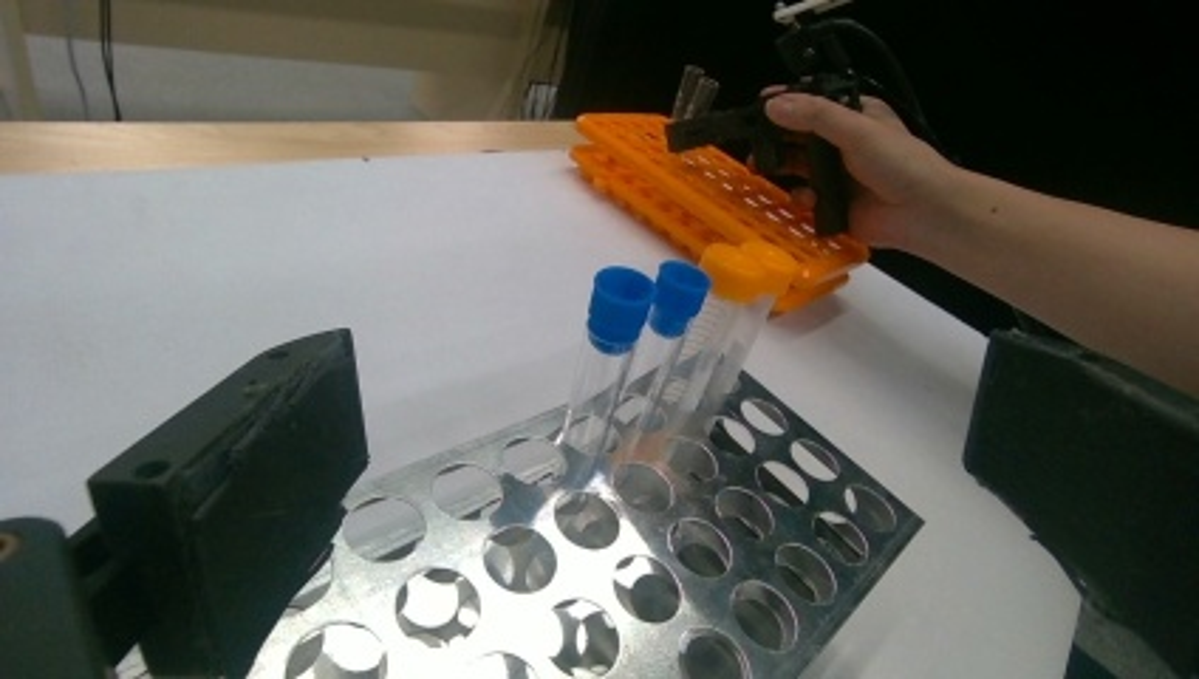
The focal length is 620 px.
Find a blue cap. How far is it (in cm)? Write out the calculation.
Location: (685, 284)
Edge pixels: (656, 333), (691, 265)
Span in the image = √((691 - 656)² + (333 - 265)²) = 76 px
Actual span ≈ 2.3 cm
Depth = focal length × actual span / span in the image = 620 × 2.3 / 76 = 18.8 cm
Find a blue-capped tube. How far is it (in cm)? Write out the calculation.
Location: (623, 289)
Edge pixels: (578, 360), (627, 372)
Span in the image = √((627 - 578)² + (372 - 360)²) = 50 px
Actual span ≈ 1.4 cm
Depth = focal length × actual span / span in the image = 620 × 1.4 / 50 = 17.4 cm
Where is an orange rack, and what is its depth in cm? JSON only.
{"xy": [697, 196], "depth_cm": 46.1}
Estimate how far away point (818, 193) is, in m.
0.450
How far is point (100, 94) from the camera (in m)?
1.263
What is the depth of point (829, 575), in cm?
18.1
